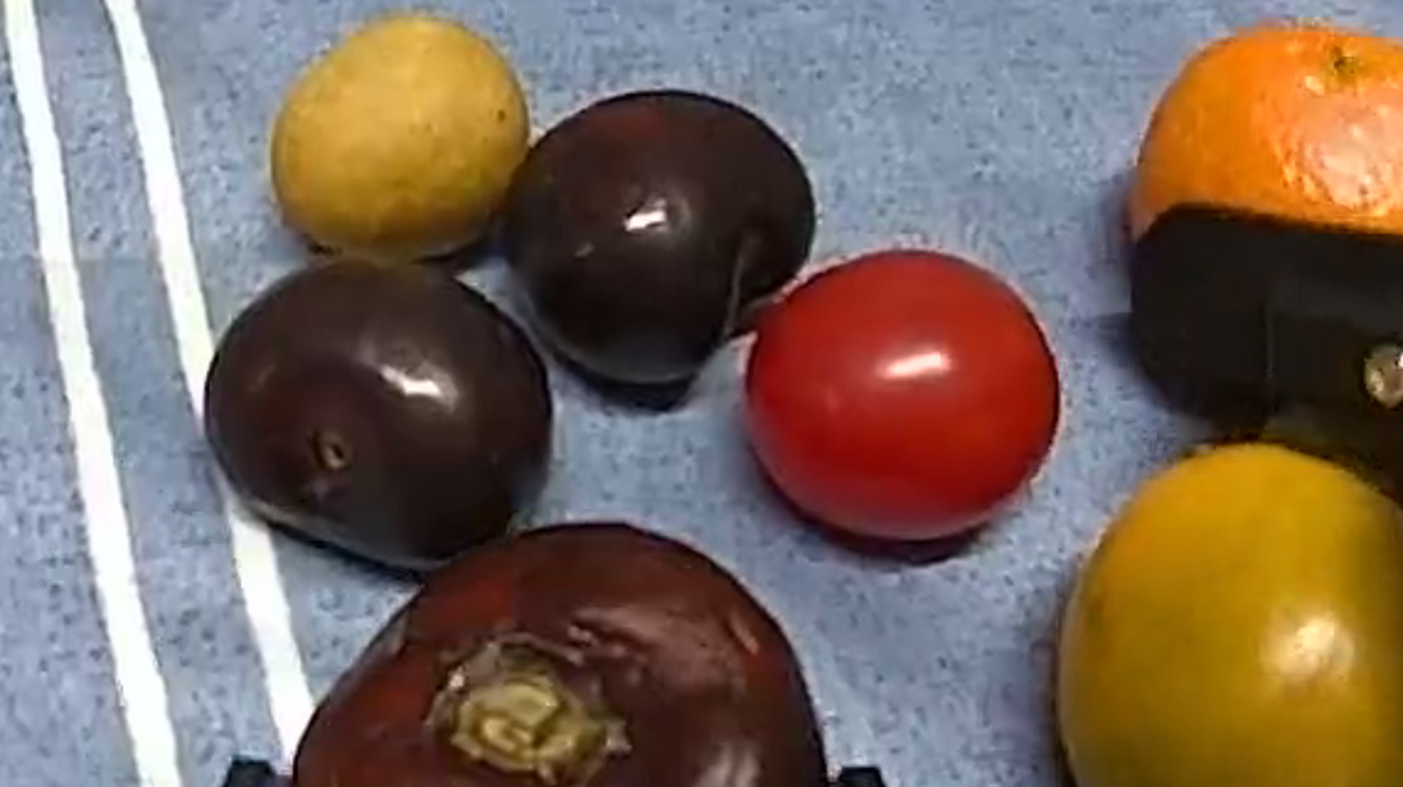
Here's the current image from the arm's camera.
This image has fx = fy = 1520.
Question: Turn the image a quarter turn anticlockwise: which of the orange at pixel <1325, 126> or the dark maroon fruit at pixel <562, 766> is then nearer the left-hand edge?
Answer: The orange

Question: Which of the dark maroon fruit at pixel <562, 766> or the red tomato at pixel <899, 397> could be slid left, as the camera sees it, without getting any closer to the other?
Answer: The dark maroon fruit

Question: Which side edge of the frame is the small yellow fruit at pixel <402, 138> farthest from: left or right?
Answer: Right

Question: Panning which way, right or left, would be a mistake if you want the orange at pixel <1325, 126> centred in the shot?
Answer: Left

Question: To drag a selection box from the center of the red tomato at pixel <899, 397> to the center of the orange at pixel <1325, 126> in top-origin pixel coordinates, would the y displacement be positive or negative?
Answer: Negative

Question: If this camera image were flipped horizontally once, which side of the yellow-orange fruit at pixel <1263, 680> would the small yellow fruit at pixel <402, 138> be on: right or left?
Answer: Right

